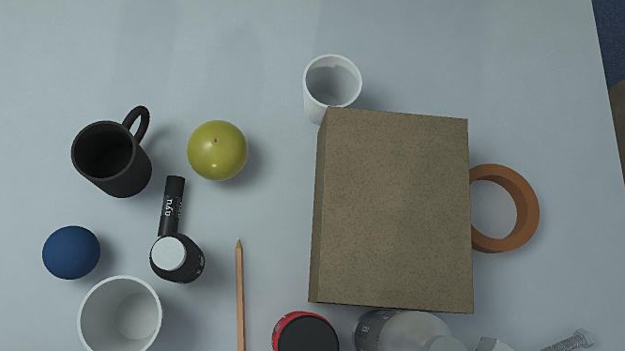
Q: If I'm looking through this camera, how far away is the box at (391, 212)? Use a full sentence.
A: From the viewpoint of this photo, the box at (391, 212) is 0.482m away.
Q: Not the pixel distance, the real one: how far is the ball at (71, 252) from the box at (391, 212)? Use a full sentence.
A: The straight-line distance between the ball at (71, 252) and the box at (391, 212) is 0.326m.
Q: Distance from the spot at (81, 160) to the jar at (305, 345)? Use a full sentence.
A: The spot at (81, 160) lies at a distance from the jar at (305, 345) of about 0.298m.
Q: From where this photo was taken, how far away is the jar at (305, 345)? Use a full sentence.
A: The jar at (305, 345) lies at roughly 0.427m from the camera.
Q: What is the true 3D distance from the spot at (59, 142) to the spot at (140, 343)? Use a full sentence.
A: In the real scene, the spot at (59, 142) and the spot at (140, 343) are separated by 0.257m, point to point.
